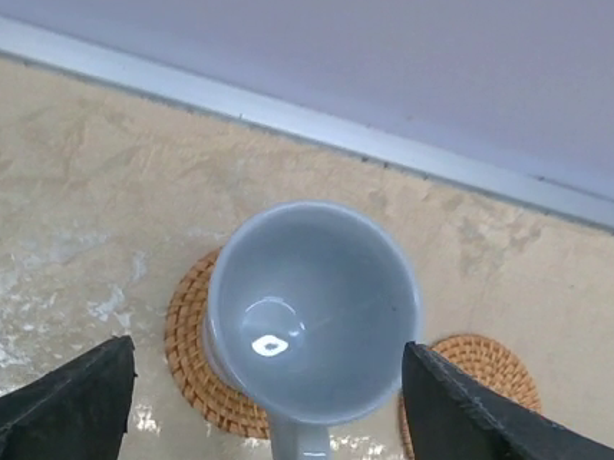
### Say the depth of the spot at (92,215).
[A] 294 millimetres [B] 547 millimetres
A

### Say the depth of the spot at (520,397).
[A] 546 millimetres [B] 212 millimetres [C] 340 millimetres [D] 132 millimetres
C

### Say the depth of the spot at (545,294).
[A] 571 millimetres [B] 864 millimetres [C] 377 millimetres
C

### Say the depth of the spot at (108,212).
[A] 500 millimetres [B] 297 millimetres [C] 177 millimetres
B

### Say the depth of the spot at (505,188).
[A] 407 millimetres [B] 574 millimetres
A

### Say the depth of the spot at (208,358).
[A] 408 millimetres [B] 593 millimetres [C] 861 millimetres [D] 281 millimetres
D

